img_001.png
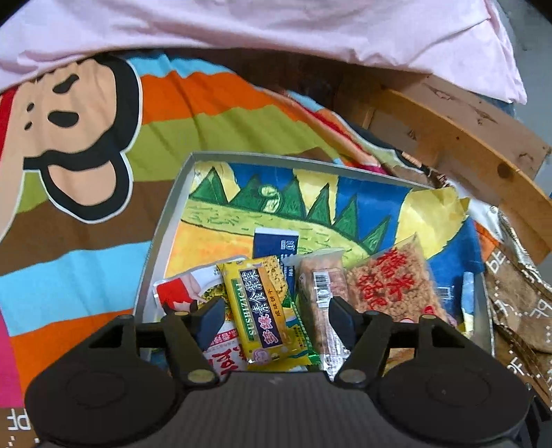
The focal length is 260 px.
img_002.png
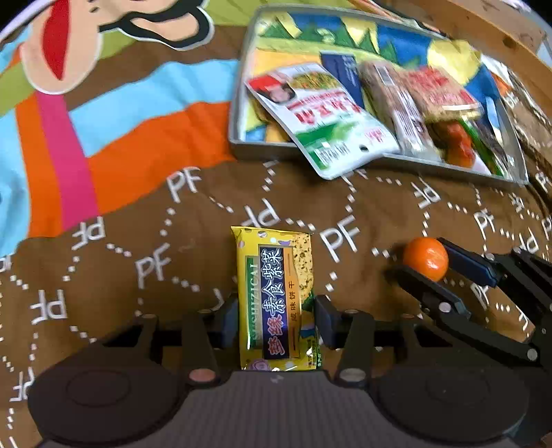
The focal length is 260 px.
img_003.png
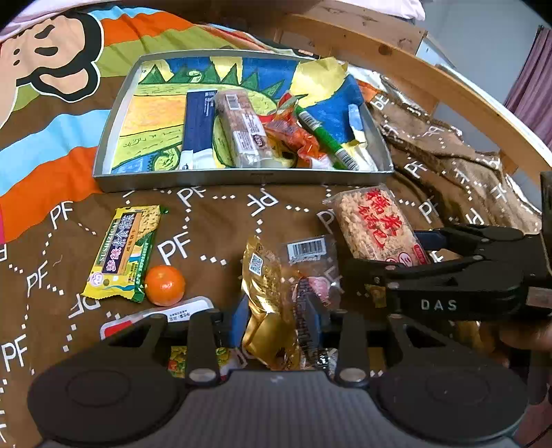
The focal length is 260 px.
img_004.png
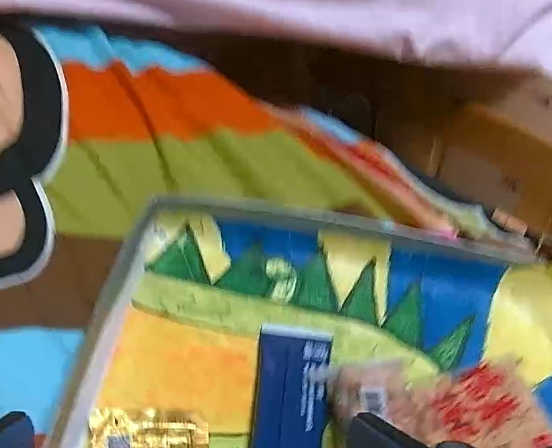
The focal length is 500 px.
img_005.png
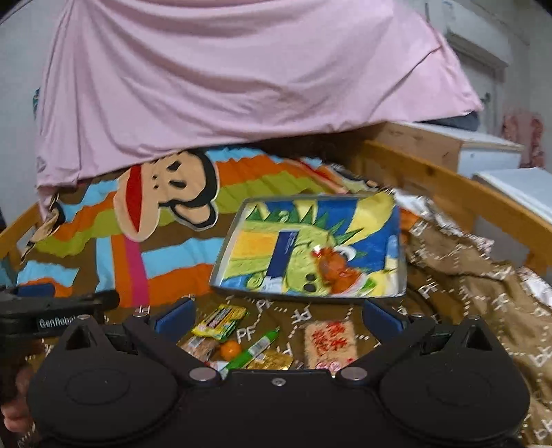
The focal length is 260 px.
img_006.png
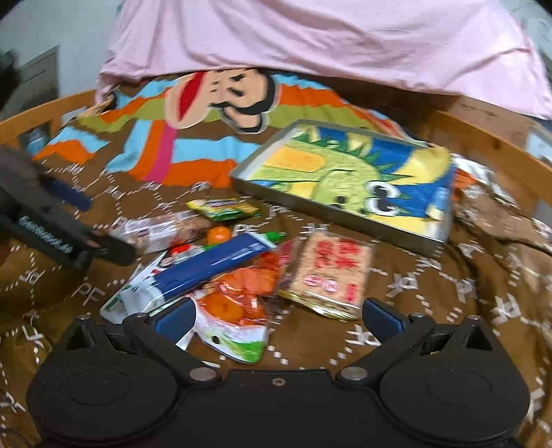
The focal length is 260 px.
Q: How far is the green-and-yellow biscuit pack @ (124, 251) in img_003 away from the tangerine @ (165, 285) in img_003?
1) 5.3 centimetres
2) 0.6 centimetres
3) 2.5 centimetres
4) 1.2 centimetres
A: 1
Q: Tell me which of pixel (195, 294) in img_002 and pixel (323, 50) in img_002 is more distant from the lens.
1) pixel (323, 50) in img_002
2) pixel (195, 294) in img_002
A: 1
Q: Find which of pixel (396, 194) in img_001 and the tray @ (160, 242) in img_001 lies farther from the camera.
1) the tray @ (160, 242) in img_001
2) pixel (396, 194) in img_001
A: 2
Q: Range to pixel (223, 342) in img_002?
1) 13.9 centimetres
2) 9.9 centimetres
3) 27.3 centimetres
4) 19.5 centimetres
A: 2
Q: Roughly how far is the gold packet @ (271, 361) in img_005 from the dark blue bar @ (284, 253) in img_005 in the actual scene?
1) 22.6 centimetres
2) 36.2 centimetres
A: 1
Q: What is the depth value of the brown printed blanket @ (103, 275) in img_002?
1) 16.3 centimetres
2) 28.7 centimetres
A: 1
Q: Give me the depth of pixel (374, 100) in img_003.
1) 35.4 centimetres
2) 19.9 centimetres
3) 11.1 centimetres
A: 1
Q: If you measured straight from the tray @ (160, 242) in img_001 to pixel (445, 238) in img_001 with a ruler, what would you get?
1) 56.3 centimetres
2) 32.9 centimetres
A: 2
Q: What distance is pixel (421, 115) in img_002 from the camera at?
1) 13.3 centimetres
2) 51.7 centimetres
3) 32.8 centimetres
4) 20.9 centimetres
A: 4
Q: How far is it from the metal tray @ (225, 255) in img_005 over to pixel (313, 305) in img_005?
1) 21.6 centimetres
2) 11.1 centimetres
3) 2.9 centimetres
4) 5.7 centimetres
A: 1
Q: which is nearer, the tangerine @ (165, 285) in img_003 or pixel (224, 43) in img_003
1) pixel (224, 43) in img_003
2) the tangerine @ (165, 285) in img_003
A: 2
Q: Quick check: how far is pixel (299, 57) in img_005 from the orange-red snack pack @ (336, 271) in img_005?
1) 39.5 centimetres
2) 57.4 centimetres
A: 2
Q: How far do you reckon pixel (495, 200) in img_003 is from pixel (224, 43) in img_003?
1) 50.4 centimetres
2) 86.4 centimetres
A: 1
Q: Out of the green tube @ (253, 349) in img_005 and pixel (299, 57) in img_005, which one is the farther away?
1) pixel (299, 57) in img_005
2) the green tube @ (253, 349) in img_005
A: 1
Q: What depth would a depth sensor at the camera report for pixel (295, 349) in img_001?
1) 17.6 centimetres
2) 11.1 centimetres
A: 1
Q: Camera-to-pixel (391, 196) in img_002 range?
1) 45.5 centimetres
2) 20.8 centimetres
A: 2
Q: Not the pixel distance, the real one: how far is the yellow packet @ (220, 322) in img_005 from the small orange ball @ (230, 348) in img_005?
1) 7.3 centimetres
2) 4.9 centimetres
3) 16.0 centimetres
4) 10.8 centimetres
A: 2
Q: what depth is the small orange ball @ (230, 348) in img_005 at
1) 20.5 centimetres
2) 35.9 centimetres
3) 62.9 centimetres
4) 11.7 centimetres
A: 2
